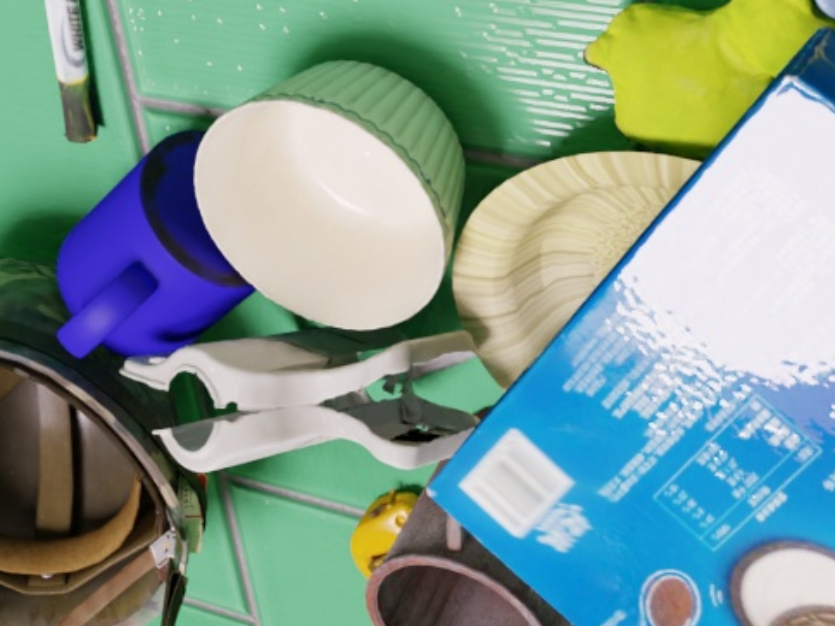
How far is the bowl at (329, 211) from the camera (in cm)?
67.2
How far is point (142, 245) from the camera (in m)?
0.682
